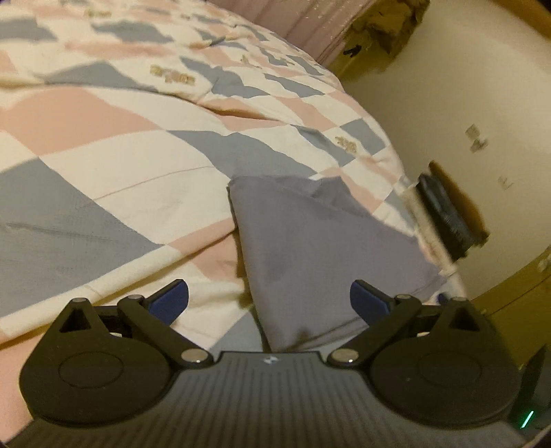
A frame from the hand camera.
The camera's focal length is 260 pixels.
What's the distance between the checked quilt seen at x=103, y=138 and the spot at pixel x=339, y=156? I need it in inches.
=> 19.3 in
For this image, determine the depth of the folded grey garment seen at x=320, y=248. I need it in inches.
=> 10.6 in
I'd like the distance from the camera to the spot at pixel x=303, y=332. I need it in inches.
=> 7.4 in
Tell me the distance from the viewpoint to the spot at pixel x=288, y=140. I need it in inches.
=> 16.9 in
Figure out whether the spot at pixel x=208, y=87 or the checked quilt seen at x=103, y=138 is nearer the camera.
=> The checked quilt seen at x=103, y=138
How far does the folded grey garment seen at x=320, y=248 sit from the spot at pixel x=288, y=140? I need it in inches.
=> 9.2 in
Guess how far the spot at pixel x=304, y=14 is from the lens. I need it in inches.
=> 58.7 in
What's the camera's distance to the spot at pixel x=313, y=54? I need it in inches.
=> 70.6 in
